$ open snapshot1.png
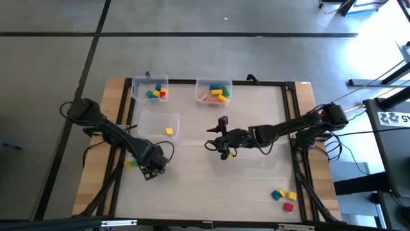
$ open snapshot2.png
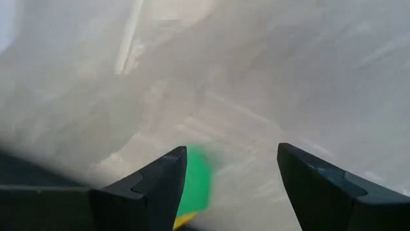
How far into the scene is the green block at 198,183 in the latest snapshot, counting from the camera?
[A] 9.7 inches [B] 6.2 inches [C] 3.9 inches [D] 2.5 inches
[B]
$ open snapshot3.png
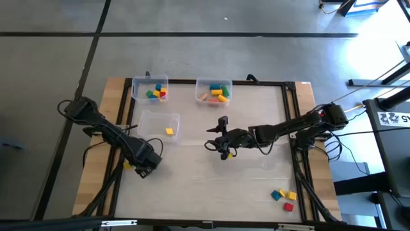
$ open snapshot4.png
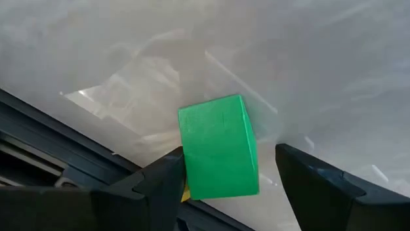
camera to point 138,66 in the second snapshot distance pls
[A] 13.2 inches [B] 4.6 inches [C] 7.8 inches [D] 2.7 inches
[B]
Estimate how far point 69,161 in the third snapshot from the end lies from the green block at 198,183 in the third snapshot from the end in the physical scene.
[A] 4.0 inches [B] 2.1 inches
[A]
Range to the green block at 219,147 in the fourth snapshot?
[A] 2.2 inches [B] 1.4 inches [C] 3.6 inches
[C]
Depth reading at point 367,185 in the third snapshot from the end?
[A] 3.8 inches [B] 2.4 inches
[B]
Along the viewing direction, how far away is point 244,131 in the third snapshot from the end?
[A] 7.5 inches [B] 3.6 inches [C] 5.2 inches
[C]
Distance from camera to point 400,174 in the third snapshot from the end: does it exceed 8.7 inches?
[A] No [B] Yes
[A]
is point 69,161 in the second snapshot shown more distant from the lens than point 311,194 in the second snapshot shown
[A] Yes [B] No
[A]
